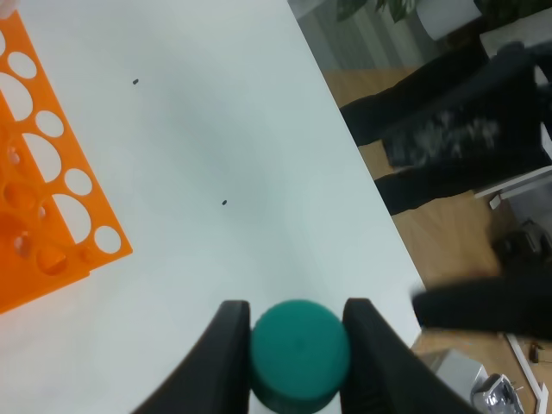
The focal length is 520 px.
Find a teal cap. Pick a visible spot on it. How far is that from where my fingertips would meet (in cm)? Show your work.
Where the fingertips would meet: at (295, 337), depth: about 12.4 cm
Teal cap: at (299, 349), depth: about 10.3 cm
Forward = object depth - fingertip depth = 10.3 - 12.4 = -2.1 cm
Right of the fingertips: about 0.0 cm
Down from the fingertips: about -0.3 cm
Total distance = sqrt(forward^2 + right^2 + down^2) = sqrt((-2.1)^2 + 0.0^2 + (-0.3)^2) = 2.1 cm
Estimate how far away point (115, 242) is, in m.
0.299
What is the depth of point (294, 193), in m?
0.549
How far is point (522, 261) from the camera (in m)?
3.321
